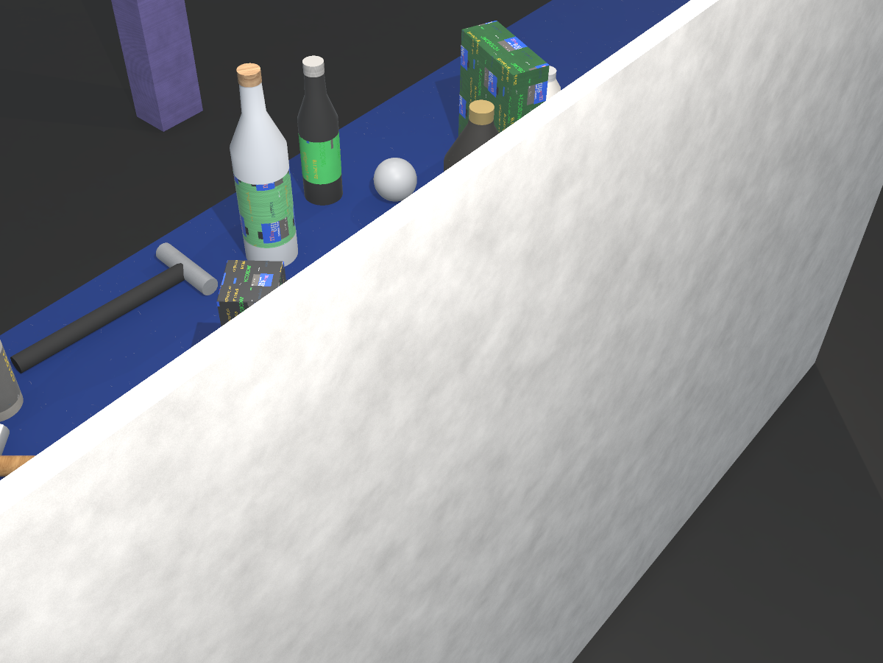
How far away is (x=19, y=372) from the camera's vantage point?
1.343 meters

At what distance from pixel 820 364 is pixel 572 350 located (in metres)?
1.486

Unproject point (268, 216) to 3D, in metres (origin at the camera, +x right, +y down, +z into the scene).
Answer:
(-0.237, -0.157, 1.432)

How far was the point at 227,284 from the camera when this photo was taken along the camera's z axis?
45.64 inches

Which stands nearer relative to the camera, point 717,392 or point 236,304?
point 236,304

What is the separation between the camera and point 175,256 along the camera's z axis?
1474mm

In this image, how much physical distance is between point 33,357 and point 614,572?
1017mm

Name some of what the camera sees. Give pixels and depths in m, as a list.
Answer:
- bottle (262, 176): 1.384 m

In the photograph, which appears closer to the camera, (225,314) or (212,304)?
(225,314)

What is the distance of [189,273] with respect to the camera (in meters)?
1.453

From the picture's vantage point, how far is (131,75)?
9.837 ft

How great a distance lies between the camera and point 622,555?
178.9cm

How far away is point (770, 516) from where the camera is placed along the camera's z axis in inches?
83.10

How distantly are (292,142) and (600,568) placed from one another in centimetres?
176.3

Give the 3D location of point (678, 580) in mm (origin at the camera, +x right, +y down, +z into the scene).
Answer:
(456, 477, 2000)

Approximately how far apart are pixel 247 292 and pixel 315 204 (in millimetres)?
482

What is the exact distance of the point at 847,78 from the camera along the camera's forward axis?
1493 mm

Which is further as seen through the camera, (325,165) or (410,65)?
(410,65)
